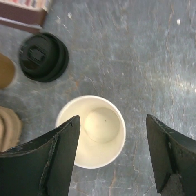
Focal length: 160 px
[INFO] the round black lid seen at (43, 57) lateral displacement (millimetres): 122 to the left
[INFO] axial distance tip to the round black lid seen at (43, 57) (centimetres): 15.1
